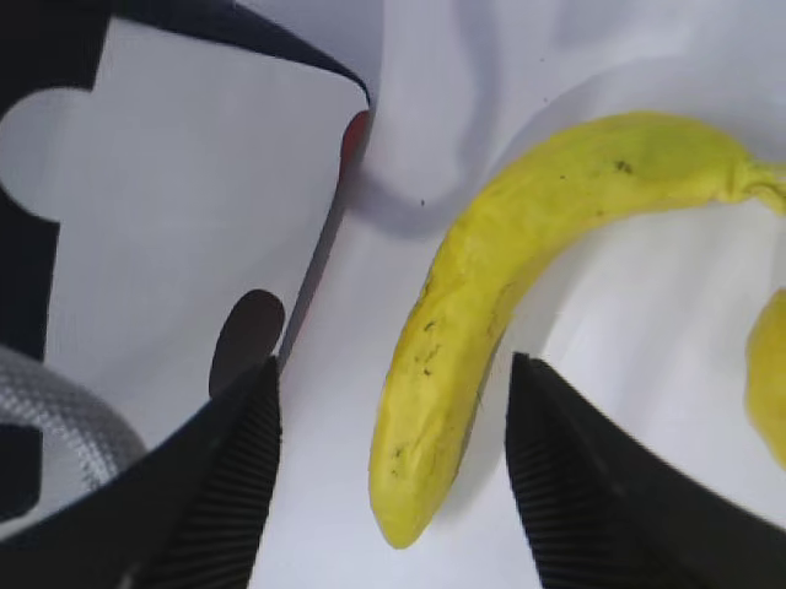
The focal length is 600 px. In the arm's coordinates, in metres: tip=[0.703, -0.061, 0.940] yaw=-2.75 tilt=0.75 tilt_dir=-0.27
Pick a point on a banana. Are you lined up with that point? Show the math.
Banana: pixel (516, 282)
Where the gripper would land if it went straight down: (583, 341)
Gap right in the picture ~ -0.012 m
Gap up in the picture ~ 0.022 m
Picture right, in the arm's axes = (cos(yaw), sin(yaw)) = (cos(-2.75), sin(-2.75)) = (-0.924, -0.382)
Picture up, in the arm's axes = (-sin(yaw), cos(yaw)) = (0.382, -0.924)
Move = gap right * picture right + gap up * picture up = -0.012 * (-0.924, -0.382) + 0.022 * (0.382, -0.924) = (0.019, -0.016) m
New position = tip + move = (0.703, -0.061) + (0.019, -0.016) = (0.722, -0.077) m
Distance to move = sqrt(0.019**2 + (-0.016)**2) = 0.025 m
Lined up (within 0.02 m)? 0.025 >= 0.02, so no
